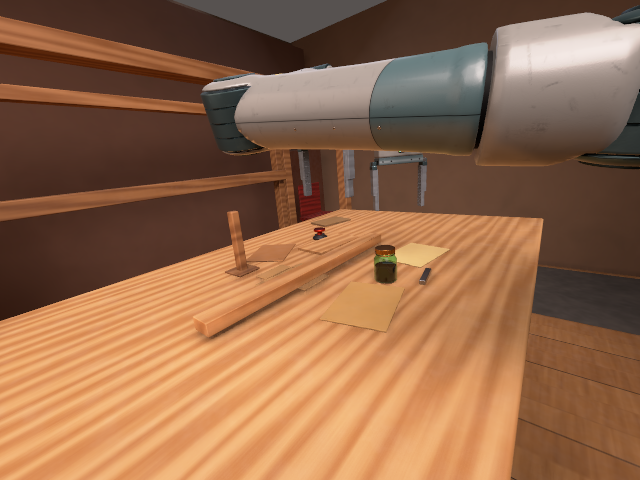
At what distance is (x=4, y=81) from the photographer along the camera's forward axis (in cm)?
166.7

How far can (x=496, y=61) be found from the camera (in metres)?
0.223

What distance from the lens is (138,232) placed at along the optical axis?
230.4 cm

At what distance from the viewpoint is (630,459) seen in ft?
3.320

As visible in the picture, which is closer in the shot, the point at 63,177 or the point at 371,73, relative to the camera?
the point at 371,73

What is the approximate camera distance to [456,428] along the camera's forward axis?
1.270 feet

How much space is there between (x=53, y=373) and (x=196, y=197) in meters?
2.275

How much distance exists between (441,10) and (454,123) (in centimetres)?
325.0

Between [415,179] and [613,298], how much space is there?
74.09 inches

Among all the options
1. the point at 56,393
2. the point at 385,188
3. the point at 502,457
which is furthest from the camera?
the point at 385,188

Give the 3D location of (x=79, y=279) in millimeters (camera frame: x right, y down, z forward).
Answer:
(-1725, 283, 2037)

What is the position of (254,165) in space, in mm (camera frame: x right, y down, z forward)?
(-724, -823, 3139)

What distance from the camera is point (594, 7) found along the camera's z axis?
2.051m

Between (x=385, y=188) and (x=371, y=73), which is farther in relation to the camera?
(x=385, y=188)

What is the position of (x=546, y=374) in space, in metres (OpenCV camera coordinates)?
(1.124, 0.668, 1.410)

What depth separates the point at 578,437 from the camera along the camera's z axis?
3.613 feet

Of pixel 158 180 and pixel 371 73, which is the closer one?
pixel 371 73

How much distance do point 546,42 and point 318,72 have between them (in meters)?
0.208

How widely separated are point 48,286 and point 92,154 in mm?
951

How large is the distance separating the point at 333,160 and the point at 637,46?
3.685 metres

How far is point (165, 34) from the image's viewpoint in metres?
2.309

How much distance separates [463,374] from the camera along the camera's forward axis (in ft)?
1.568

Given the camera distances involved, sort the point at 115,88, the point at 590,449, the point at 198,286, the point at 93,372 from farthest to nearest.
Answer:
1. the point at 115,88
2. the point at 590,449
3. the point at 198,286
4. the point at 93,372
